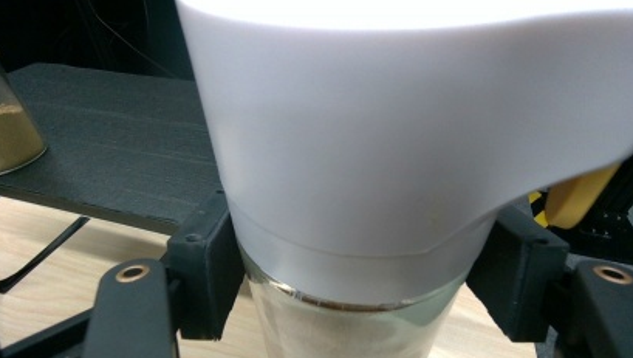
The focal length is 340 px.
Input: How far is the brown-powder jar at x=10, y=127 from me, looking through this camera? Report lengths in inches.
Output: Around 9.1 inches.
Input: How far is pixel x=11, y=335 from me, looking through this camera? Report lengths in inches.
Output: Around 13.7 inches.
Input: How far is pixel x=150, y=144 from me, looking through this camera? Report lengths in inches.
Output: Around 10.5 inches.
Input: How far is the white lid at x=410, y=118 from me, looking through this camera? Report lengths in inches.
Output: Around 1.6 inches.
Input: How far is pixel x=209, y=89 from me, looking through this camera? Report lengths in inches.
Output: Around 2.0 inches.
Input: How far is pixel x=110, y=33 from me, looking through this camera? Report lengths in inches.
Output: Around 55.5 inches.
